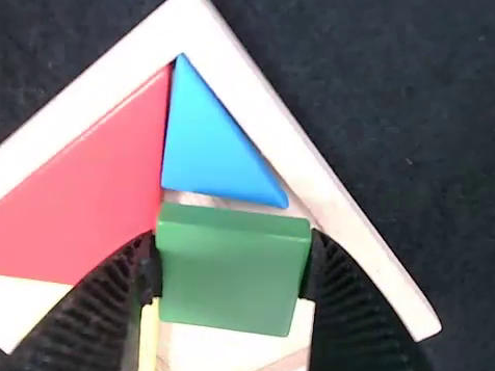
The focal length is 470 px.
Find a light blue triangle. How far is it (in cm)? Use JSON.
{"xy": [210, 150], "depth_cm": 12.8}
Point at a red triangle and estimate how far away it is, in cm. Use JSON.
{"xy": [76, 212], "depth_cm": 14.2}
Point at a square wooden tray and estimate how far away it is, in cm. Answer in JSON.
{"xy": [330, 185], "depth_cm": 13.4}
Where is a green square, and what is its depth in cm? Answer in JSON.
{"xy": [228, 269], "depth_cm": 12.3}
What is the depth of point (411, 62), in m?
0.119
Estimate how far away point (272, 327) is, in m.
0.132
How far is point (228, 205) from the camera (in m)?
0.142
